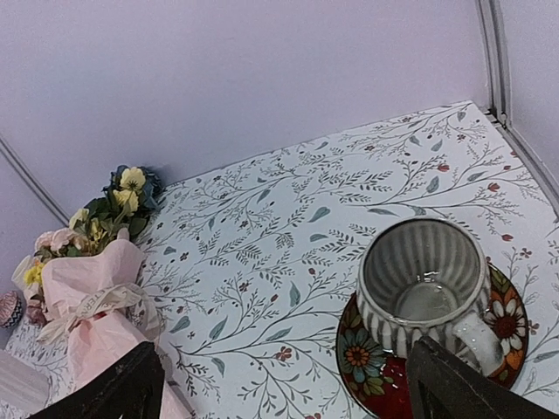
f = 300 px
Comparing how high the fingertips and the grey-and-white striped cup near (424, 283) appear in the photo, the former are lower.
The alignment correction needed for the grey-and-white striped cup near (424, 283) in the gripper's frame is 0.124 meters right and 0.072 meters down.
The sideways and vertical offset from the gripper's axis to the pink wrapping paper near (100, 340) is 0.236 meters left and 0.202 meters down.
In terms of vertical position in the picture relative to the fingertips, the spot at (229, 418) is further down.
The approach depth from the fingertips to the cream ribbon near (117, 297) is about 0.186 meters.
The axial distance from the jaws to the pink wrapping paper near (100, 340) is 0.146 meters.
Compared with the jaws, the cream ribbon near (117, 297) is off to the left.
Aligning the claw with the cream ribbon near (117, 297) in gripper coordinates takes 0.207 meters left and 0.155 meters down.
